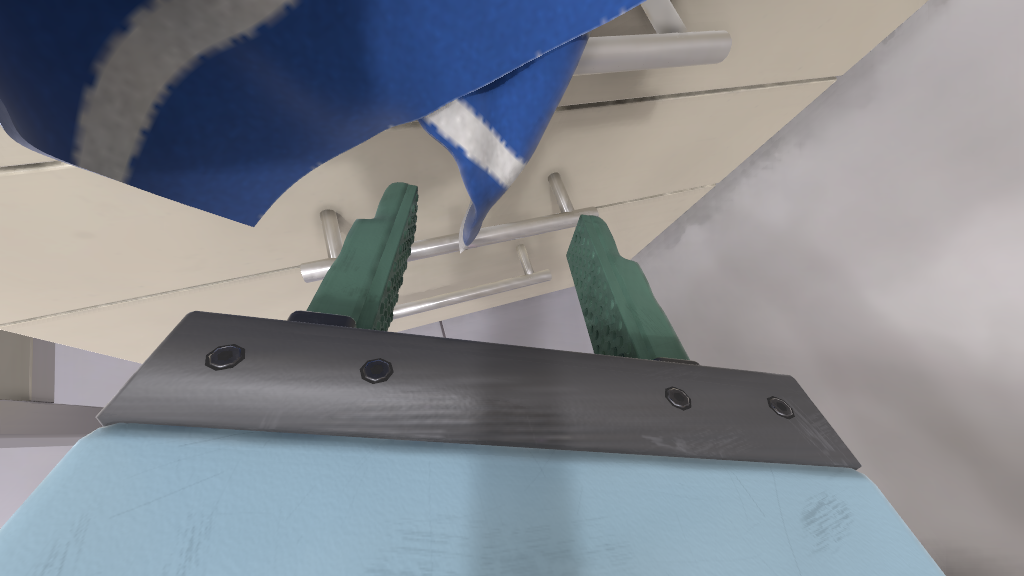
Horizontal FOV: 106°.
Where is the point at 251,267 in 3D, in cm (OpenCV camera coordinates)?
(-18.7, -1.5, 27.9)

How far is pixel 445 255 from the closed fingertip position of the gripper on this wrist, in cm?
22.3

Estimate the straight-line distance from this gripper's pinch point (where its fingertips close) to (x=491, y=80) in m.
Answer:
0.053

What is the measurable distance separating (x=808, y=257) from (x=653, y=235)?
174 mm

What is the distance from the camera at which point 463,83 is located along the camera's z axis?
0.109 metres

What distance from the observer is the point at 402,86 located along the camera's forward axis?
104mm

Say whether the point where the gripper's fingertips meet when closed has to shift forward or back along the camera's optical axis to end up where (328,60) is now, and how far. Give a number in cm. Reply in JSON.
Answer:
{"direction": "back", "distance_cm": 5.8}

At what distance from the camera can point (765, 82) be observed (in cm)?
26.6

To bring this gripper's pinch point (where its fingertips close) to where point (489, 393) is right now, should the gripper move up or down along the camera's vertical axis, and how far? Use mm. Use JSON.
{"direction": "down", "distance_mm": 42}

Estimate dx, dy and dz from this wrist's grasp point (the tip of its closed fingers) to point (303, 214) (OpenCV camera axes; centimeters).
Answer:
(-12.4, -2.0, 9.1)

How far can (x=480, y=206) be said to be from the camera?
13.8 centimetres

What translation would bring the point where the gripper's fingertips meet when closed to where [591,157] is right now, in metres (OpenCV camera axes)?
(0.064, -0.071, 0.135)

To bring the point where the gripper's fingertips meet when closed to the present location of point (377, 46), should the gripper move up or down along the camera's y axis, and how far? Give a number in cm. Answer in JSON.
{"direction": "up", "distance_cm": 3.4}

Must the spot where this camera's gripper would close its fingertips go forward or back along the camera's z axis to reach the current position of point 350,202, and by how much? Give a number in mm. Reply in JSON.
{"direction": "forward", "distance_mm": 94}

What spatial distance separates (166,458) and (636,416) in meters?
0.061

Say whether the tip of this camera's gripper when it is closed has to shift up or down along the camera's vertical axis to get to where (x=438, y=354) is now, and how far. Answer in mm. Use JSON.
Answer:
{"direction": "down", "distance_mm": 36}

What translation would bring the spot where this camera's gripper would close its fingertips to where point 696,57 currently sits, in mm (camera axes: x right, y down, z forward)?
(80, -67, 5)

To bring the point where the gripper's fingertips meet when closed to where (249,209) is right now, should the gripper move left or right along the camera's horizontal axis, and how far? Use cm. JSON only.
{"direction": "left", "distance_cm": 7.4}

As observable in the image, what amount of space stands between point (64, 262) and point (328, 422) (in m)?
0.278

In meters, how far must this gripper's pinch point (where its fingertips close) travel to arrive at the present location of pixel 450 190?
0.130
